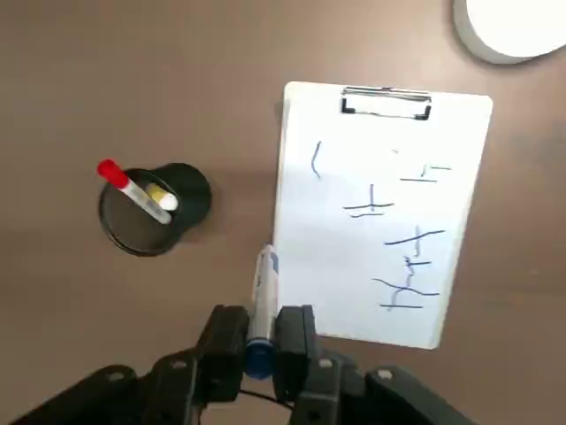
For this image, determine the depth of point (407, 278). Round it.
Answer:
Roughly 16 in from the viewpoint.
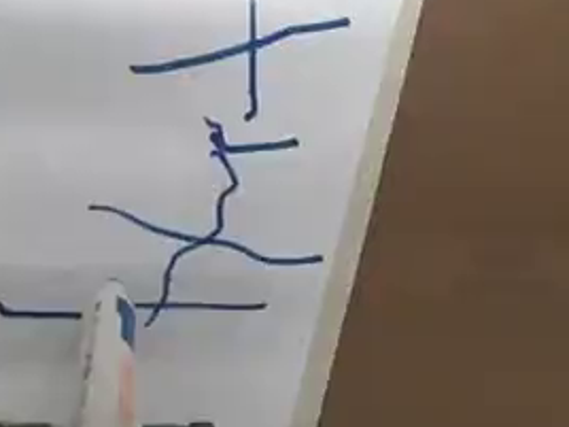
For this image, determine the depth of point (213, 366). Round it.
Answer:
Roughly 12 in from the viewpoint.
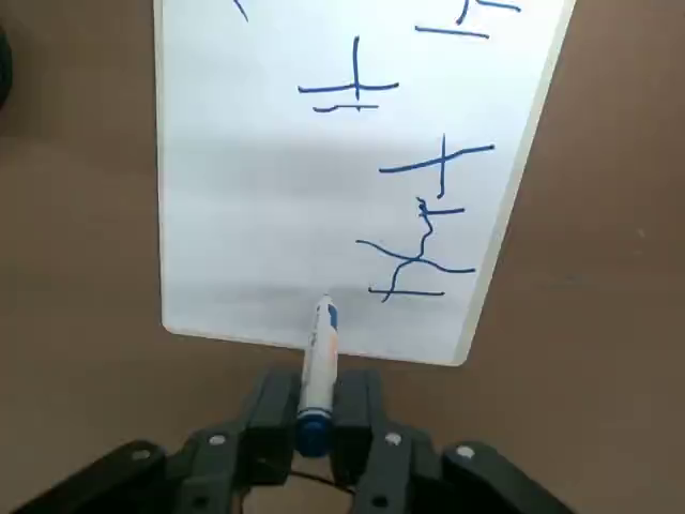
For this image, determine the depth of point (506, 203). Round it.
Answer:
Roughly 10 in from the viewpoint.
